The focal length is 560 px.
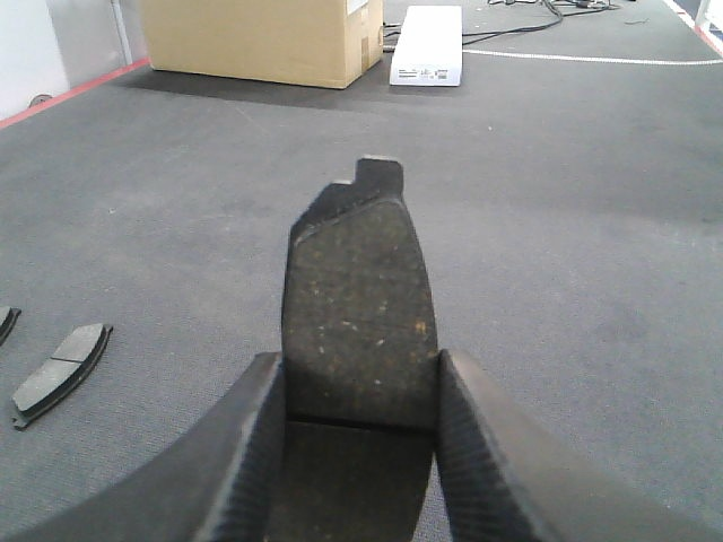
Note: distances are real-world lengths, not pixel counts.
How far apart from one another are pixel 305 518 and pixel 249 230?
1.854ft

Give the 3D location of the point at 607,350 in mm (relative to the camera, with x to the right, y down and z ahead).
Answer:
(212, 85, 486)

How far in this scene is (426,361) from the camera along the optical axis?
11.8cm

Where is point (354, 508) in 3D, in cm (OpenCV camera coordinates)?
(-0.1, 5.3, 11.7)

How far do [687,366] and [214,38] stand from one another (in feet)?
3.350

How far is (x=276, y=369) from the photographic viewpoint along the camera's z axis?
113 millimetres

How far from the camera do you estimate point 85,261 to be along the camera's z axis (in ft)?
2.029

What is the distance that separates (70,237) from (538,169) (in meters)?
0.610

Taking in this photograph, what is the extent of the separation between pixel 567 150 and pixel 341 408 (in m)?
0.811

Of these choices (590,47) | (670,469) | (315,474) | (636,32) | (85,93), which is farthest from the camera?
(636,32)

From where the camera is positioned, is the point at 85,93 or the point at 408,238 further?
the point at 85,93

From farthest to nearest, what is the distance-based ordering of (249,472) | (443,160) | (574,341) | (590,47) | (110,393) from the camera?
1. (590,47)
2. (443,160)
3. (574,341)
4. (110,393)
5. (249,472)

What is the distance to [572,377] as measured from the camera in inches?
18.14

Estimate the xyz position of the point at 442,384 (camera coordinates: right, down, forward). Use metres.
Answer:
(0.017, 0.027, 0.116)

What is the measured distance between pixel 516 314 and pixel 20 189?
0.666 meters

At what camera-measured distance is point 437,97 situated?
105.9 centimetres

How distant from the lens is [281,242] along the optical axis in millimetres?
634

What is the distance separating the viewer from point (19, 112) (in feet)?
3.476

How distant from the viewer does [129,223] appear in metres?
0.684

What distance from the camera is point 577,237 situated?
63.9 centimetres

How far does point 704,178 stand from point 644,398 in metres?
0.446

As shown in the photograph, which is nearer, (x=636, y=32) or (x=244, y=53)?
(x=244, y=53)

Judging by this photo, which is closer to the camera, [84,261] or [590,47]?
[84,261]
